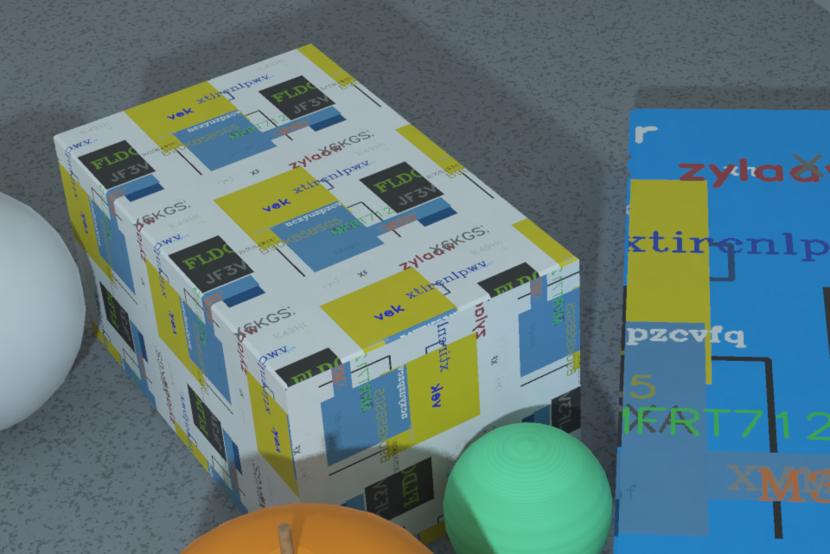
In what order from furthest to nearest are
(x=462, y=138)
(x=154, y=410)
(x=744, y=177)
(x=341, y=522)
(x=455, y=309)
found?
(x=462, y=138), (x=744, y=177), (x=154, y=410), (x=455, y=309), (x=341, y=522)

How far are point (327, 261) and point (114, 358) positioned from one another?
0.109m

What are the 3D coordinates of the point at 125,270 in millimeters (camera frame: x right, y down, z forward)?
(-75, -2, 485)

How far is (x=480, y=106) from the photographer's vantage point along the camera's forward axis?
62.5 centimetres

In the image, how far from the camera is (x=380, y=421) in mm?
432

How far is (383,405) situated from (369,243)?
4.3cm

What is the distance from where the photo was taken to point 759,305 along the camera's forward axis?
1.625 ft

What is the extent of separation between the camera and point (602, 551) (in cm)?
45.8

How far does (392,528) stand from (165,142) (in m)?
0.151

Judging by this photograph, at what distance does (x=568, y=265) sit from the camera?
1.444 ft

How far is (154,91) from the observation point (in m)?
0.645

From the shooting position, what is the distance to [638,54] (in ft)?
2.119

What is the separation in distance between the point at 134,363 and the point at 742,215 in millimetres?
174

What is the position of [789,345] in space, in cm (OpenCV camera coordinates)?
(9.6, 1.8, 48.1)

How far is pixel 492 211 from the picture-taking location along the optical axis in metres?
0.458

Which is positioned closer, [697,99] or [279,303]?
[279,303]

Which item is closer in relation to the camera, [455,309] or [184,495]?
[455,309]
